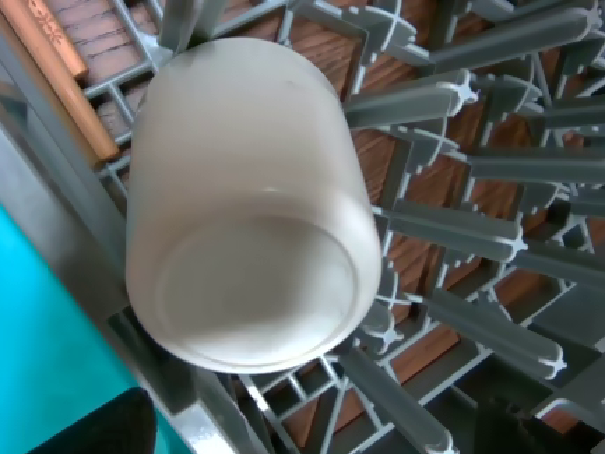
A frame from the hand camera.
Along the approach axis only, how far from the fingertips to the cream cup at (246, 210), in inches?
0.5 inches
My fingers vs the cream cup at (246, 210): how far apart, left to right, in inches?
left: 0.5 inches
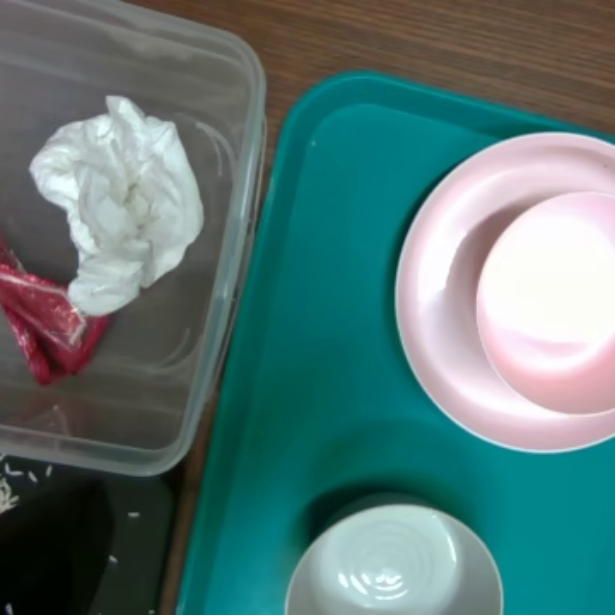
Along the approach axis only, how far from the fingertips to the white napkin at (122, 190)?
Options: 7.6 inches | 14.9 inches
7.6 inches
My fingers vs the round bowl at (585, 291): how far apart, left to right?
Options: left: 5.0 inches | right: 5.0 inches
right: 5.0 inches
